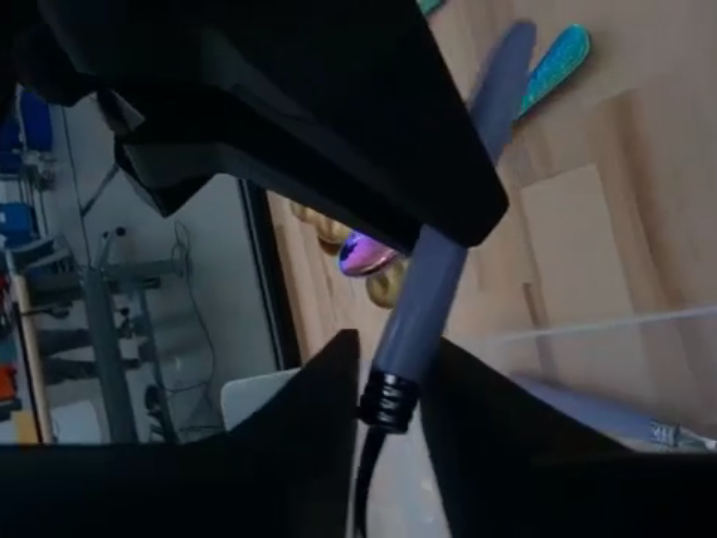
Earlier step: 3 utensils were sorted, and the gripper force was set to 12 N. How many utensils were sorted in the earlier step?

3 utensils

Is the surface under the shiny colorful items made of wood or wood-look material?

Yes, it has a wood look.

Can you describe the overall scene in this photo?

A black gripper holds a piece of cutlery by its grey-blue handle, which has a dark ringed collar, above a light wooden surface. Shiny purple, gold and teal items lie on the wood, and a clear plastic container with a similar handle is nearby. A cluttered room with grey flooring and a metal frame is visible in the background.

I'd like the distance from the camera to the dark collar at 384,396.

~8.9 cm

